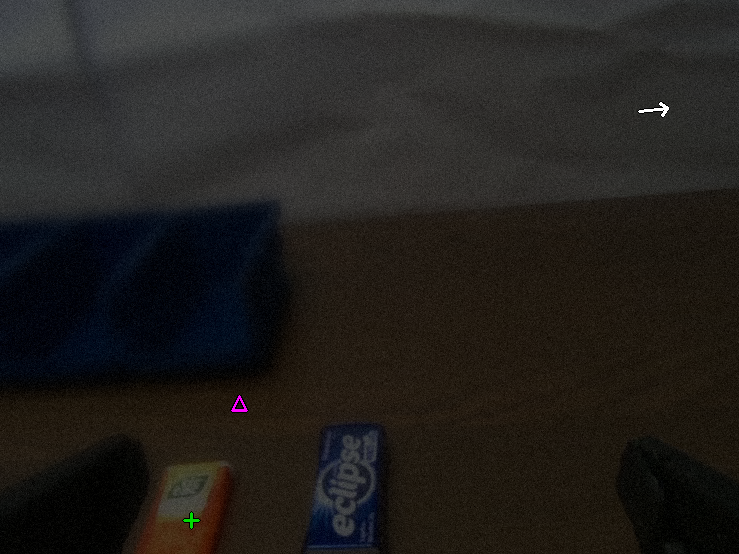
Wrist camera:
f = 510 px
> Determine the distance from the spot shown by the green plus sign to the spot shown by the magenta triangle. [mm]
~105 mm.
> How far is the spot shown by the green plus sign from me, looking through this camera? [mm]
~261 mm.
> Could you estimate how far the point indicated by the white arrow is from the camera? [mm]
~551 mm.
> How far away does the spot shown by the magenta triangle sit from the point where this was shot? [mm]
~359 mm.
